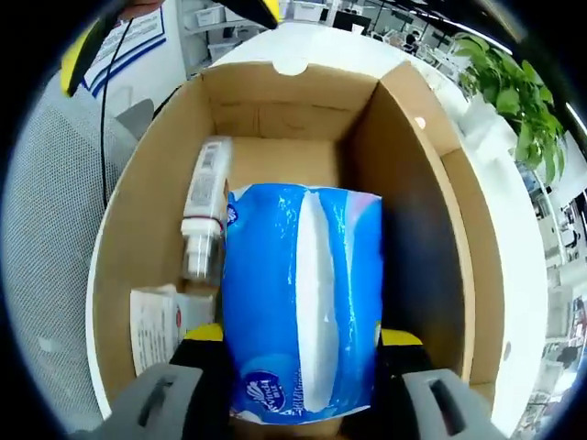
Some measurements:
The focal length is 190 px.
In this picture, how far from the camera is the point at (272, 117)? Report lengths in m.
0.16 meters
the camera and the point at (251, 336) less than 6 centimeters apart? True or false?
False
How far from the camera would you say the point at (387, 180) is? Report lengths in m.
0.12 meters
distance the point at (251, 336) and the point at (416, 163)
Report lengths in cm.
12 centimeters
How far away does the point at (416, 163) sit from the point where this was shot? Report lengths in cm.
9 centimeters
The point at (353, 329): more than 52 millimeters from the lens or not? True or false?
True
